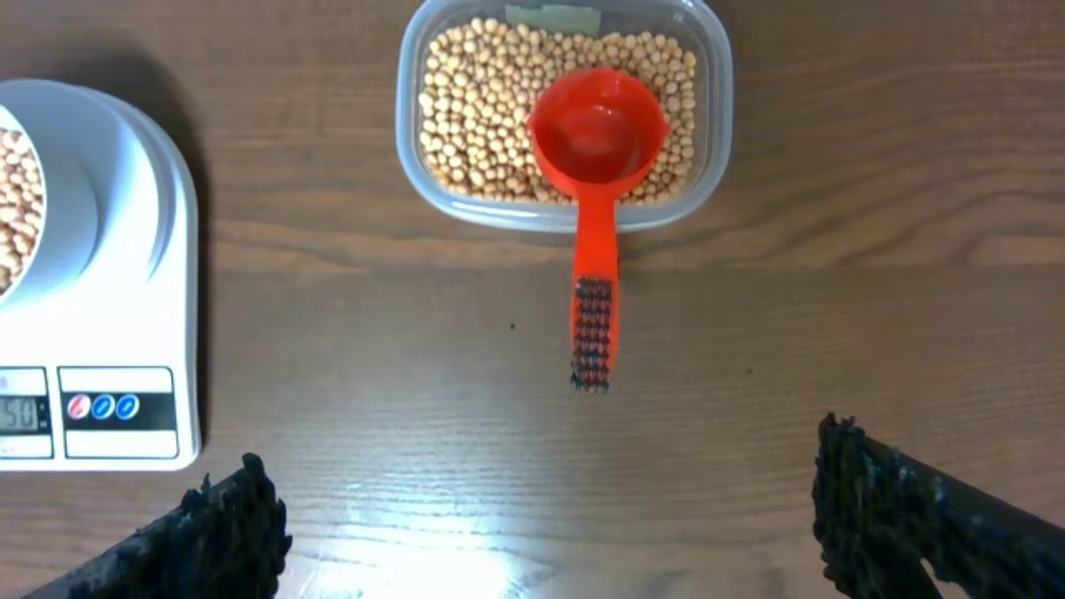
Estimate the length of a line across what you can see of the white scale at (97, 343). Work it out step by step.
Physical span ≈ 21.5 cm
Edges: (99, 94), (99, 470)
Apparent span = 470 - 94 = 376 px
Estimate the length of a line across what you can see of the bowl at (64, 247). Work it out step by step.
Physical span ≈ 8.4 cm
Edges: (49, 127), (49, 293)
Apparent span = 293 - 127 = 166 px
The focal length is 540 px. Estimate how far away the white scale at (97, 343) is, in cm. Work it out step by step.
Depth = focal length * physical span / apparent span = 540 * 21.5 / 376 = 30.9 cm
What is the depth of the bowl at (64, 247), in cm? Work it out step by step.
Depth = focal length * physical span / apparent span = 540 * 8.4 / 166 = 27.3 cm
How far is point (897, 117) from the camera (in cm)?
32.6
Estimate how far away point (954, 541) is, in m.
0.064
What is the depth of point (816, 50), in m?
0.327
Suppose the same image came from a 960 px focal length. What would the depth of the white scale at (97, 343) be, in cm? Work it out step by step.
Depth = focal length * physical span / apparent span = 960 * 21.5 / 376 = 54.9 cm
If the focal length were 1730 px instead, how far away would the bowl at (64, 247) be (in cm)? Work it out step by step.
Depth = focal length * physical span / apparent span = 1730 * 8.4 / 166 = 87.5 cm
